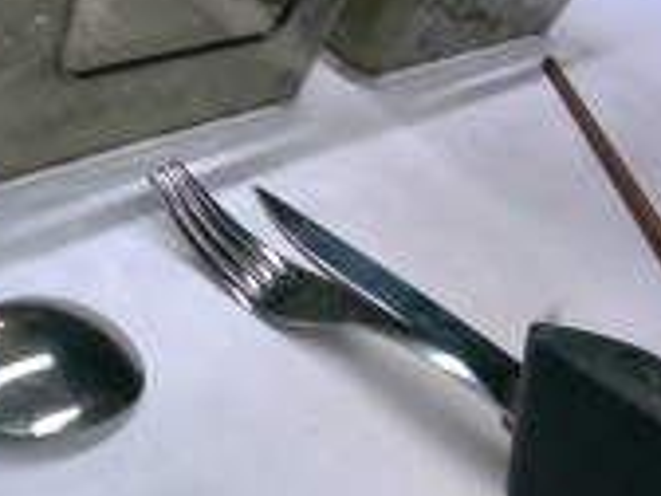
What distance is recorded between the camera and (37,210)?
21.4cm

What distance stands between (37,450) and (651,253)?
23.2 centimetres

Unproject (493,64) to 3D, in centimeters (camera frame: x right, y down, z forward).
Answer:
(6.5, -7.6, 38.8)

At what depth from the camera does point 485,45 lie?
390 mm

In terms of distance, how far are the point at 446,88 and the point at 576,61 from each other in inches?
3.75

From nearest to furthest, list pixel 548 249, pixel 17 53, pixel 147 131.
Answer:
pixel 17 53 → pixel 147 131 → pixel 548 249

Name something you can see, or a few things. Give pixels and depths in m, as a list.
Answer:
- spoon (25, 372): 0.173 m

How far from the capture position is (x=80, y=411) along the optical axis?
173 millimetres

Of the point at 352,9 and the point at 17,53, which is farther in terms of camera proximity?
the point at 352,9

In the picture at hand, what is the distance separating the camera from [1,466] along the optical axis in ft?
0.52

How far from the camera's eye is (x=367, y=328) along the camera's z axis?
22.4 centimetres

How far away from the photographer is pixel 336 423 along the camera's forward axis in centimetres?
20.5

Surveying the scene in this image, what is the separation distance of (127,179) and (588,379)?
17.2 centimetres

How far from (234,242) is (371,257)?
0.04m

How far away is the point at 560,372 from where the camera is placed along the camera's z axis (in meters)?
0.09

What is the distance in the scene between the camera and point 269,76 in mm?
276

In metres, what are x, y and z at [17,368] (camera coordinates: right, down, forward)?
(-0.066, 0.025, 0.173)

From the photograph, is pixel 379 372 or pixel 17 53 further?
pixel 379 372
